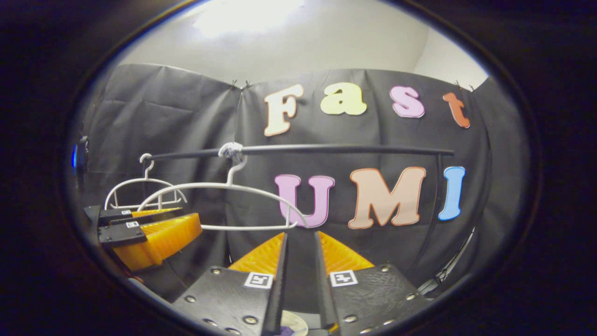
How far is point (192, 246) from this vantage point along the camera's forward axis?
566 millimetres

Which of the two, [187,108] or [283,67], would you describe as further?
[283,67]

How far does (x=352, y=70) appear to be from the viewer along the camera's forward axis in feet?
2.250

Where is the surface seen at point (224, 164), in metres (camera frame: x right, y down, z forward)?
(-0.445, -0.053, 0.803)

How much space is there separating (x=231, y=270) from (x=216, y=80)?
50.96 inches

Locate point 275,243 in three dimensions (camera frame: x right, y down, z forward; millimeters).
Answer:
(-22, 76, 123)

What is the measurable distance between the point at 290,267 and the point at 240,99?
137.0 cm

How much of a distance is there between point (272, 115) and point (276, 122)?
0.079m

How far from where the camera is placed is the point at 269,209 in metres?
0.761

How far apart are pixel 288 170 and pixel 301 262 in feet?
1.805

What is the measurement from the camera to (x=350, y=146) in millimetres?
254

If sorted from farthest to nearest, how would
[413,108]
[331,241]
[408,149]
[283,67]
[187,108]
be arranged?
[283,67]
[187,108]
[413,108]
[408,149]
[331,241]

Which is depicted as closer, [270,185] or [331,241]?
[331,241]

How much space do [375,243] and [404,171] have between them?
0.392 m

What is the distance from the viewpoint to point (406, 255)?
1.569 ft

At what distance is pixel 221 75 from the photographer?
93.9cm

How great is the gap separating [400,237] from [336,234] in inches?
12.39

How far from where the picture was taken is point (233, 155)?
0.274 meters

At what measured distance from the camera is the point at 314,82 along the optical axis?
76.9 centimetres

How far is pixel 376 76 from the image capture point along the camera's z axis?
62.2 centimetres

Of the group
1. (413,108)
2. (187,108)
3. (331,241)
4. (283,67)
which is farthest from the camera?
(283,67)

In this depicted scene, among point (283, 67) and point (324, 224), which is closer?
point (324, 224)

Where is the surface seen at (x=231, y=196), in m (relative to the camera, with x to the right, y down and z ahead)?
(-0.431, 0.174, 0.856)
